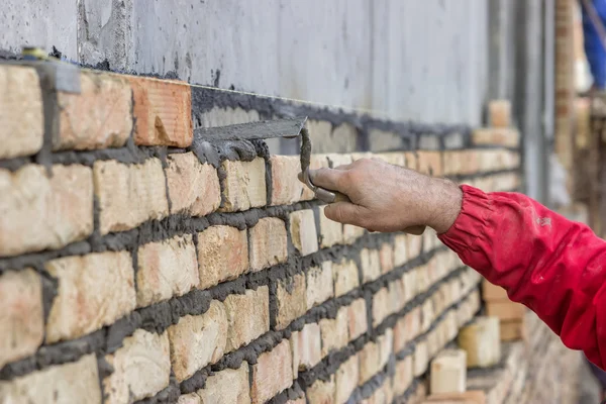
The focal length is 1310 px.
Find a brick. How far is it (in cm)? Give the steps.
Pixel: (90, 293)
Endpoints: (46, 333), (129, 256)
Span in the image = sqrt((129 - 46)^2 + (333 - 256)^2) = 113 px
Real span ≈ 10.8 cm
Distance = focal length * real span / span in the image = 1310 * 10.8 / 113 = 125.2 cm
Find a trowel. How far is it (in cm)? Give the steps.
Pixel: (282, 132)
Endpoints: (199, 128), (423, 227)
Span in the image = sqrt((423 - 199)^2 + (227 - 128)^2) = 245 px
Real span ≈ 28.9 cm
Distance = focal length * real span / span in the image = 1310 * 28.9 / 245 = 154.5 cm
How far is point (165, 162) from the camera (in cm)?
138.1
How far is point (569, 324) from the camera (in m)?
1.713
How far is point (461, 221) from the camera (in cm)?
166.5
